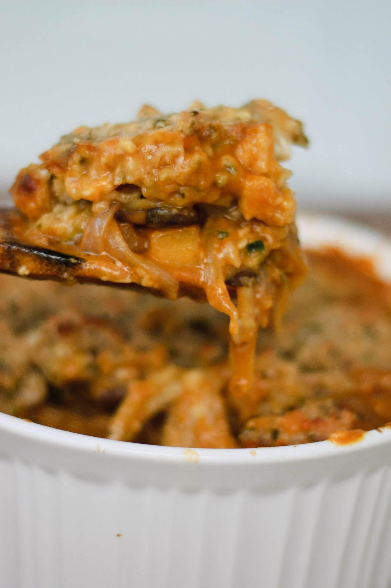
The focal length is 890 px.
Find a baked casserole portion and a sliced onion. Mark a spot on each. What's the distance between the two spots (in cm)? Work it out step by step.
Baked casserole portion: at (178, 210), depth ≈ 27.7 cm
Sliced onion: at (138, 261), depth ≈ 27.6 cm
Difference across the image ≈ 2.0 cm
Depth difference = 27.7 − 27.6 = 0.1 cm
Distance = √(difference across the image² + depth difference²) = √(2.0² + 0.1²) = 2.0 cm
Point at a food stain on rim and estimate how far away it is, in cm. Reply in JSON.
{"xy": [347, 437], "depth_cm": 26.3}
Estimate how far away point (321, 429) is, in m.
0.300
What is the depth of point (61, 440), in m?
0.255
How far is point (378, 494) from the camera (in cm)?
28.4
